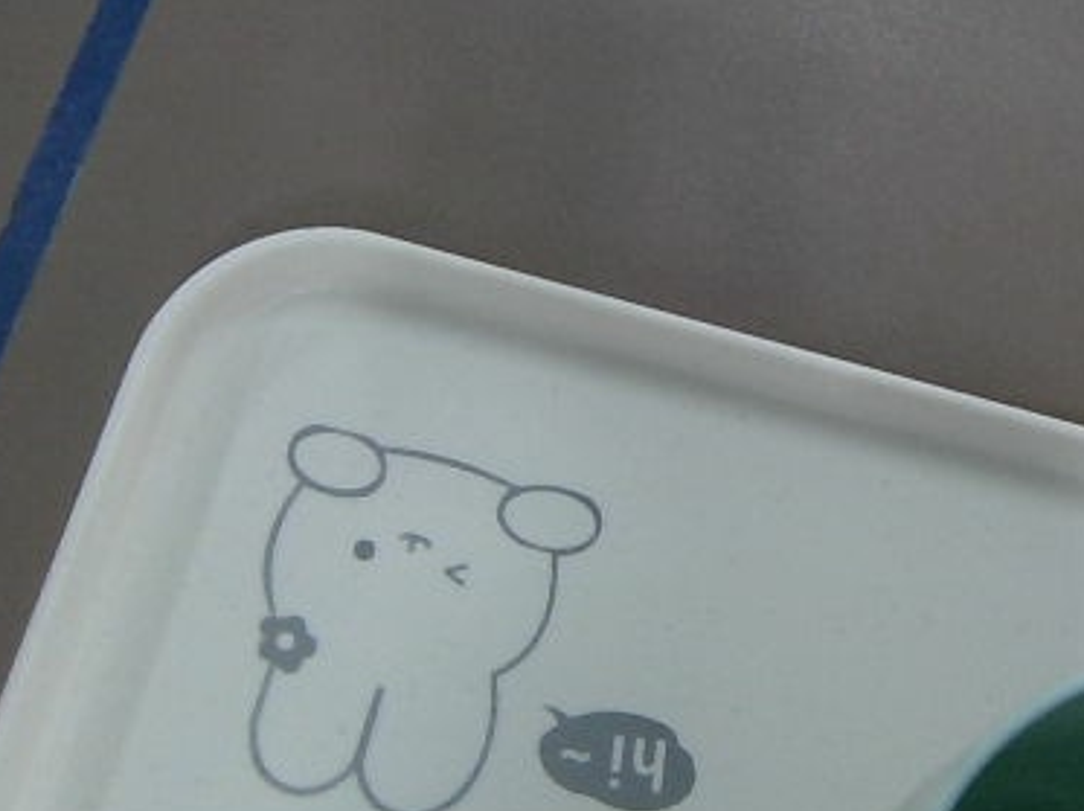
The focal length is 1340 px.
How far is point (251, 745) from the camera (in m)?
0.241
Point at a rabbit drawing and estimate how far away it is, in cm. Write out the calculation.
Position in the image: (417, 614)
Edge pixels: (363, 792), (452, 458)
Size in pixels = √((452 − 363)² + (792 − 458)²) = 346 px
Real size ≈ 6.1 cm
Distance = focal length × real size / size in pixels = 1340 × 6.1 / 346 = 23.6 cm
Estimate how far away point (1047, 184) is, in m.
0.286
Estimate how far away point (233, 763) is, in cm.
24.0
